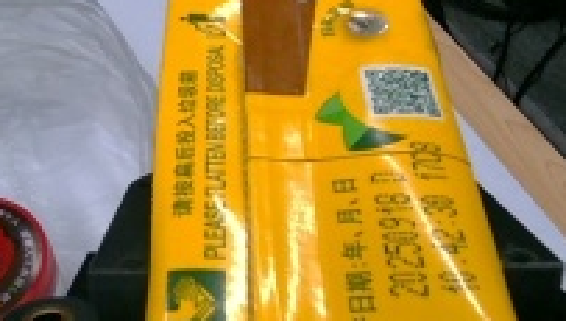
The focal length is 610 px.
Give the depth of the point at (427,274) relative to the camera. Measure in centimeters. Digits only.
6.9
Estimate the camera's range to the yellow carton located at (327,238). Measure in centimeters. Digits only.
7.1
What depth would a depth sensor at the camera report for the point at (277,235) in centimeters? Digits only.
7.2
